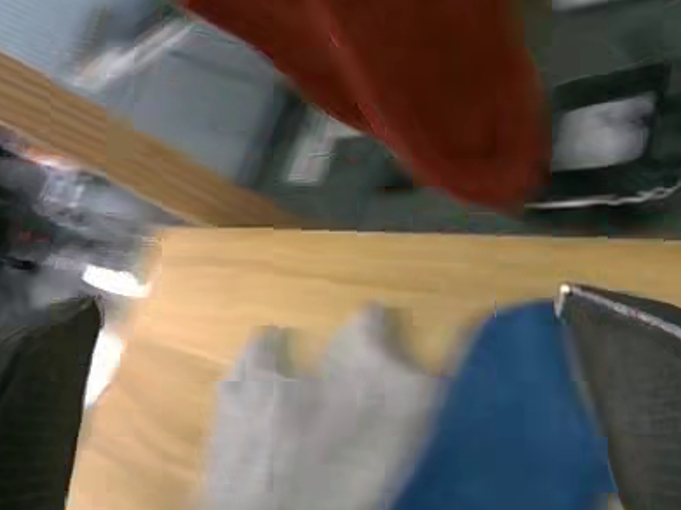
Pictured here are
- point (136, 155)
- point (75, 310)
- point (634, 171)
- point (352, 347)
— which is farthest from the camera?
point (634, 171)

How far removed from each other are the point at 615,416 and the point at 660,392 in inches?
0.40

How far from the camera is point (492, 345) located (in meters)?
0.31

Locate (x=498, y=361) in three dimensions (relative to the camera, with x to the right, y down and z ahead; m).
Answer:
(0.067, 0.046, 0.301)

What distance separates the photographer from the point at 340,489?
331 mm

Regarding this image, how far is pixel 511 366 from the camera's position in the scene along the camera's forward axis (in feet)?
0.97

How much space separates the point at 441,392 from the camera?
317 millimetres

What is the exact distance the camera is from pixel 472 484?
284 mm

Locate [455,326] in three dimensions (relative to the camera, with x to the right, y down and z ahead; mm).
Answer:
(54, 34, 332)

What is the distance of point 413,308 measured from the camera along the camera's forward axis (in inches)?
14.12

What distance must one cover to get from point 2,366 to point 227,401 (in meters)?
0.38

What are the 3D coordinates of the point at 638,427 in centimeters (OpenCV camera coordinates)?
(3.5, 2.1, 8.5)

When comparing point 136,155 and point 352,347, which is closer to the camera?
point 352,347

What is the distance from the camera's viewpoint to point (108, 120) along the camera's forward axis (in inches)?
20.50

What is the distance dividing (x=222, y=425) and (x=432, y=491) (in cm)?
18.4

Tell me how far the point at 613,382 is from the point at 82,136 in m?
0.51

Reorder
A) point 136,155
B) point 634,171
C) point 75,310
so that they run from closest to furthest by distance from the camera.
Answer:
point 75,310
point 136,155
point 634,171

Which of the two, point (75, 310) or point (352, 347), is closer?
point (75, 310)

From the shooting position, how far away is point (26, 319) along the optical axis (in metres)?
0.08

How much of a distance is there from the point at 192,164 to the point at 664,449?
0.52m

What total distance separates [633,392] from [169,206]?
1.724ft

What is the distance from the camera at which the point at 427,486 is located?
0.975ft

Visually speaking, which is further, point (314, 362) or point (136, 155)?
point (136, 155)
